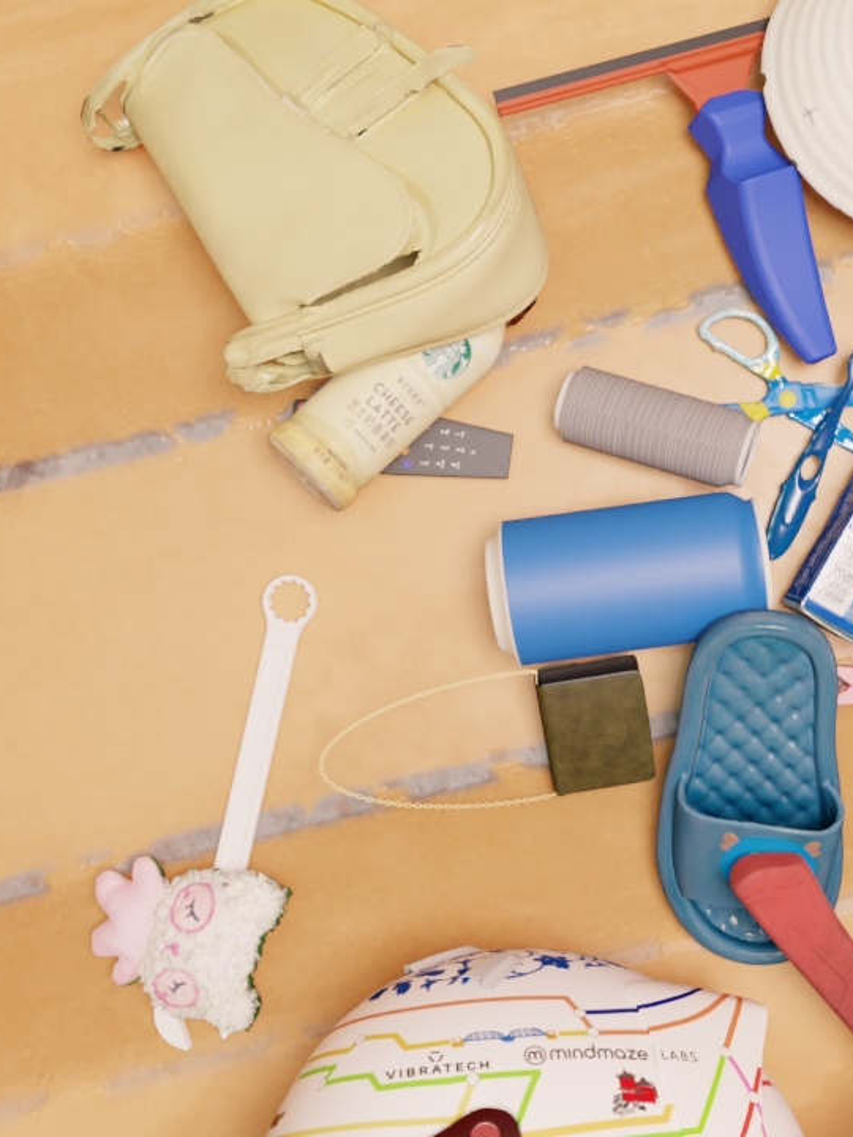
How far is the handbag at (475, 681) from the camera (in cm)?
79.2
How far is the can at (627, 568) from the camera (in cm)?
78.0
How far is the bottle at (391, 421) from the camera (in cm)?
78.4
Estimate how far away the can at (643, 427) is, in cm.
79.0
